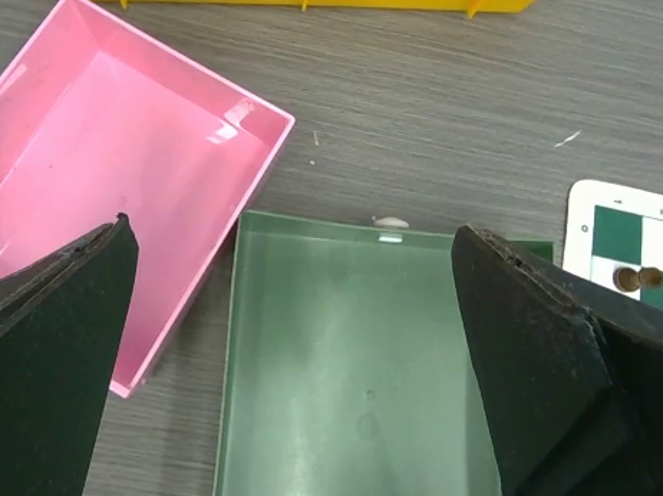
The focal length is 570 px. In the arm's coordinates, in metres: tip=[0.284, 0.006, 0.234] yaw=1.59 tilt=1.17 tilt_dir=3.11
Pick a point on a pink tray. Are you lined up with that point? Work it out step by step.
Pink tray: at (102, 124)
Spot straight below the gripper: (262, 296)
Gap right in the image ≈ -0.109 m
Gap up in the image ≈ 0.113 m
Image right, in the arm's axes = (cos(yaw), sin(yaw)) = (cos(1.59), sin(1.59)) = (-0.019, 1.000)
Image up, in the arm's axes = (-sin(yaw), cos(yaw)) = (-1.000, -0.019)
Move = gap right × image right + gap up × image up = -0.109 × (-0.019, 1.000) + 0.113 × (-1.000, -0.019) = (-0.111, -0.111) m
New position = tip + move = (0.284, 0.006) + (-0.111, -0.111) = (0.173, -0.105) m
Distance to move = √((-0.111)² + (-0.111)²) = 0.157 m
Lined up (within 0.02 m)? 0.157 ≥ 0.02, so no
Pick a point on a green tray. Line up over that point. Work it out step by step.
Green tray: at (355, 410)
Spot straight below the gripper: (262, 296)
Gap right in the image ≈ 0.058 m
Gap up in the image ≈ -0.069 m
Image right, in the arm's axes = (cos(yaw), sin(yaw)) = (cos(1.59), sin(1.59)) = (-0.019, 1.000)
Image up, in the arm's axes = (-sin(yaw), cos(yaw)) = (-1.000, -0.019)
Move = gap right × image right + gap up × image up = 0.058 × (-0.019, 1.000) + (-0.069) × (-1.000, -0.019) = (0.068, 0.059) m
New position = tip + move = (0.284, 0.006) + (0.068, 0.059) = (0.352, 0.065) m
Distance to move = √(0.068² + 0.059²) = 0.090 m
Lined up before the move (within 0.02 m)? 0.090 ≥ 0.02, so no
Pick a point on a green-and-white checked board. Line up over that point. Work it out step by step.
Green-and-white checked board: at (619, 227)
Spot straight below the gripper: (262, 296)
Gap right in the image ≈ 0.251 m
Gap up in the image ≈ 0.047 m
Image right, in the arm's axes = (cos(yaw), sin(yaw)) = (cos(1.59), sin(1.59)) = (-0.019, 1.000)
Image up, in the arm's axes = (-sin(yaw), cos(yaw)) = (-1.000, -0.019)
Move = gap right × image right + gap up × image up = 0.251 × (-0.019, 1.000) + 0.047 × (-1.000, -0.019) = (-0.052, 0.250) m
New position = tip + move = (0.284, 0.006) + (-0.052, 0.250) = (0.232, 0.256) m
Distance to move = √((-0.052)² + 0.250²) = 0.255 m
Lined up before the move (within 0.02 m)? 0.255 ≥ 0.02, so no
